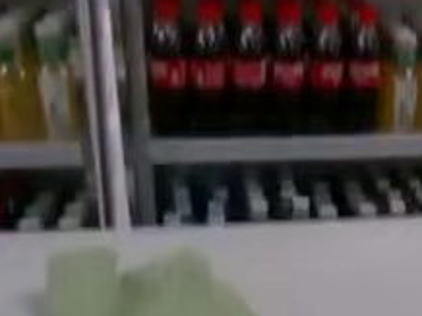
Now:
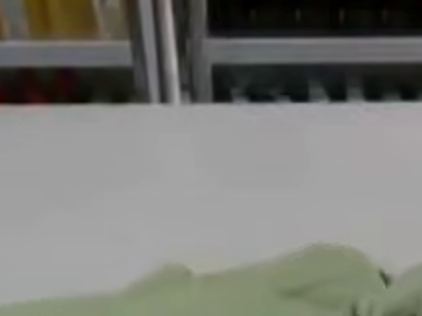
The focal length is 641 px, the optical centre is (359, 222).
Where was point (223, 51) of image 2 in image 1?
[165, 151]
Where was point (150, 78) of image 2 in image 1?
[97, 180]
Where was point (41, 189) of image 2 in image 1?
out of view
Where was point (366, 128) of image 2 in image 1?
[295, 249]
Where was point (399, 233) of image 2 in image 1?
out of view
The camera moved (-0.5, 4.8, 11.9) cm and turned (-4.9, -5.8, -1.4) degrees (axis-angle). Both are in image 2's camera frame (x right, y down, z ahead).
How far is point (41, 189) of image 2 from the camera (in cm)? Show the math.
In image 1: out of view, so can't triangulate
Depth by eye ≈ 40.7 cm
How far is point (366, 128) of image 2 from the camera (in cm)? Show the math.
In image 1: (295, 249)
Lens distortion: small
Without the rotation = (295, 249) rotated by (4.9, 5.8, 1.4) degrees = (360, 193)
Disparity in y = 193 - 128 = 65 px
Pixels from centre = 193 - 222 = -29 px
Depth = (focal length × move down - pixels from centre × move ahead) / disparity = (641 × 4.8 - (-29) × 11.9) / 65 = (3076.8 - (-345.1)) / 65 = 3421.9 / 65 = 52.6 cm
